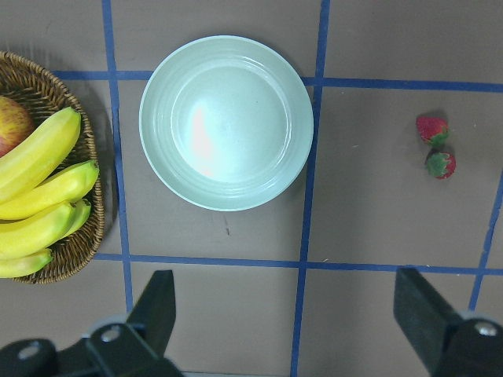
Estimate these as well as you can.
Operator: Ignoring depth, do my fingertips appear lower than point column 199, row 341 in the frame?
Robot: No.
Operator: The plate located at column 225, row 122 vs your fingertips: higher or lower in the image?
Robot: The plate located at column 225, row 122 is higher in the image.
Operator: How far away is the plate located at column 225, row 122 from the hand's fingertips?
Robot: Distance is 30.0 centimeters.
